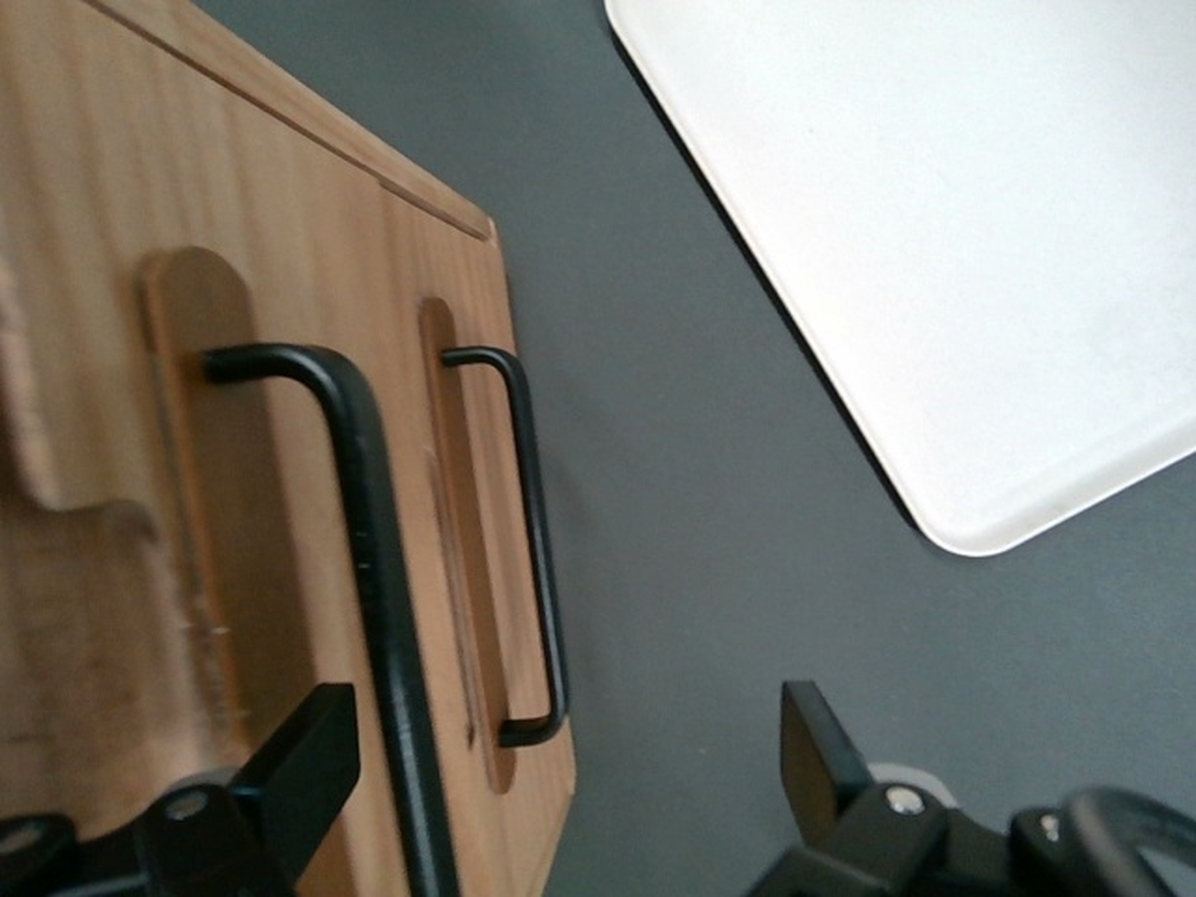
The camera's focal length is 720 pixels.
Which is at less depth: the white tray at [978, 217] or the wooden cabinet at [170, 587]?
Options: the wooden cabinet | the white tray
the wooden cabinet
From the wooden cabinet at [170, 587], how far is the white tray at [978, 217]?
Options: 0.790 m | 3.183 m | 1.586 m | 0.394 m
0.394 m
